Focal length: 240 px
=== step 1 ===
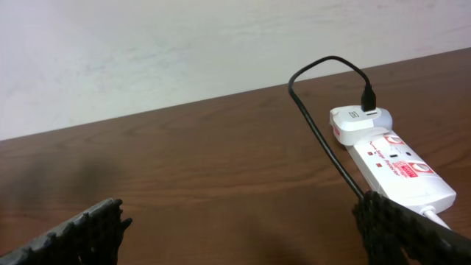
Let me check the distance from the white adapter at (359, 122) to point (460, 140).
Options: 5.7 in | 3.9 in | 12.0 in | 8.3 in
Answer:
5.7 in
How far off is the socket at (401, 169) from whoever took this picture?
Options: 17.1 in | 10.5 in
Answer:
10.5 in
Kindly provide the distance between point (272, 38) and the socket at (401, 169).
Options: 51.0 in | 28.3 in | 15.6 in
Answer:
15.6 in
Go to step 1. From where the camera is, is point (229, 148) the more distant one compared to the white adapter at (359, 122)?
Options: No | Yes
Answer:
Yes
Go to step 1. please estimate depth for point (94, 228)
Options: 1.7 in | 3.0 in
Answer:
3.0 in
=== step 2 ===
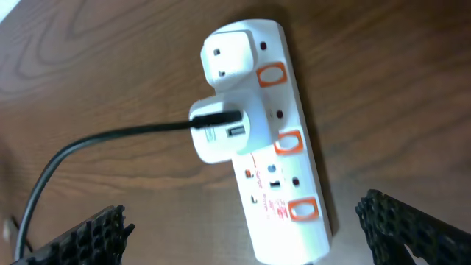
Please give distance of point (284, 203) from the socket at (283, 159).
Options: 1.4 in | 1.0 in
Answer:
1.4 in
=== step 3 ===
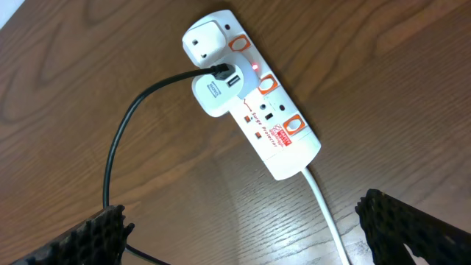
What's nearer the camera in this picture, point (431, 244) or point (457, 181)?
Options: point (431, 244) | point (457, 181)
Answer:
point (431, 244)
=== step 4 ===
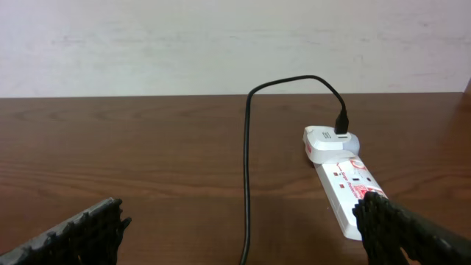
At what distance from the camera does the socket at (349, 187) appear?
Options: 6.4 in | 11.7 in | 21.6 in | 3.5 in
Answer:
11.7 in
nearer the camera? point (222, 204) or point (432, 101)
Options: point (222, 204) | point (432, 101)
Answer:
point (222, 204)
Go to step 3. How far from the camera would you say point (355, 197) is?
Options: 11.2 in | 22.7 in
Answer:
11.2 in
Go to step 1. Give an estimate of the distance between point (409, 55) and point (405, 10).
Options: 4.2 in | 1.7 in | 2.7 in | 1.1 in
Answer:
4.2 in
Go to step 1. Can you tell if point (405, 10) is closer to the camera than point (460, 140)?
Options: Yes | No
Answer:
No
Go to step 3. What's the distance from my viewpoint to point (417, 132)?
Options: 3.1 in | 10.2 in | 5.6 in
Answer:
10.2 in
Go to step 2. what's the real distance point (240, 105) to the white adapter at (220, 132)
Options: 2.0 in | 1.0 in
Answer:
1.0 in
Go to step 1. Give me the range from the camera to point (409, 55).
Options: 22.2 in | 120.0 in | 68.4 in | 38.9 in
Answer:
22.2 in
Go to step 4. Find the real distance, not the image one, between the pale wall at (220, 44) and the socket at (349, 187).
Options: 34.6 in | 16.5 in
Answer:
16.5 in
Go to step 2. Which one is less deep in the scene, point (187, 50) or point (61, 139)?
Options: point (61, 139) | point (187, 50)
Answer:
point (187, 50)
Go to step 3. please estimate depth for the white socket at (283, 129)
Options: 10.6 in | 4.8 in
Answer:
10.6 in
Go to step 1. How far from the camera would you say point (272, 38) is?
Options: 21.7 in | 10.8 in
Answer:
21.7 in
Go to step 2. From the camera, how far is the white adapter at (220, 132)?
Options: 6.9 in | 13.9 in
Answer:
6.9 in
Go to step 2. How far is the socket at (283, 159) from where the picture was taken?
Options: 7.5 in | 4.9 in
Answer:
7.5 in
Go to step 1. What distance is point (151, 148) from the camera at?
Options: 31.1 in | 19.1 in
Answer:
19.1 in
